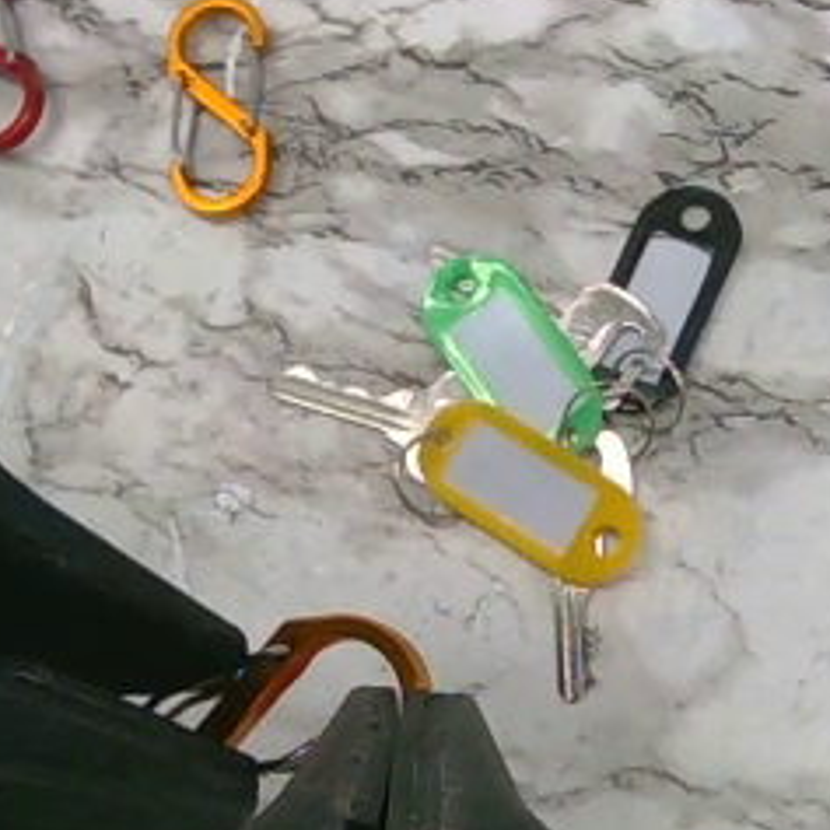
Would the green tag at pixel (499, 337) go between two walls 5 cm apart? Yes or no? yes
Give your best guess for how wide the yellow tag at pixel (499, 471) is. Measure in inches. In reality, the yellow tag at pixel (499, 471) is 0.9 in wide.
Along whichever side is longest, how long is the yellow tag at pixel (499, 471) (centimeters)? The longest visible dimension of the yellow tag at pixel (499, 471) is 4.9 cm.
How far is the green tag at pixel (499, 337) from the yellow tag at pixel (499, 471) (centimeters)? From the green tag at pixel (499, 337) to the yellow tag at pixel (499, 471) it is 2.8 cm.
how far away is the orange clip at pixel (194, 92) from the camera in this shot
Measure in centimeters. The camera sees the orange clip at pixel (194, 92) at a depth of 30.1 cm.
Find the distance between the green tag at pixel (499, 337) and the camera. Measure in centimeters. In camera coordinates, the green tag at pixel (499, 337) has a depth of 27.9 cm.
